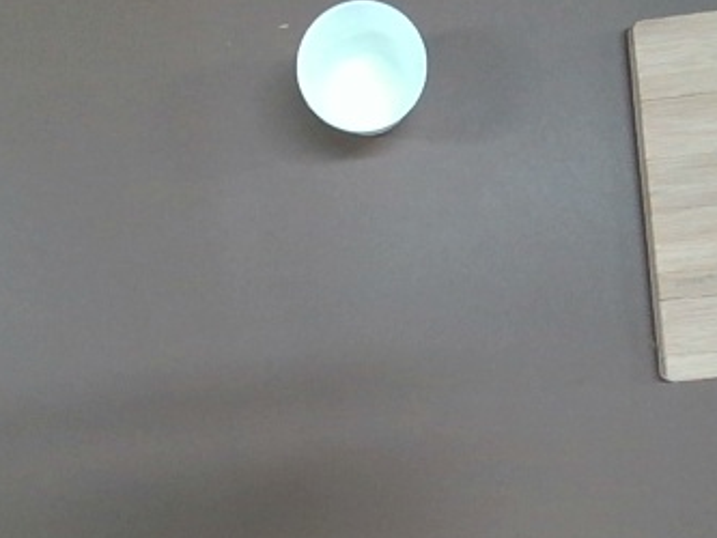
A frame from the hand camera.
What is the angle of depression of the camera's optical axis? 86°
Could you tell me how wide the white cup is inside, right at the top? 6.7 cm
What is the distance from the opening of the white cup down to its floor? 7.3 cm
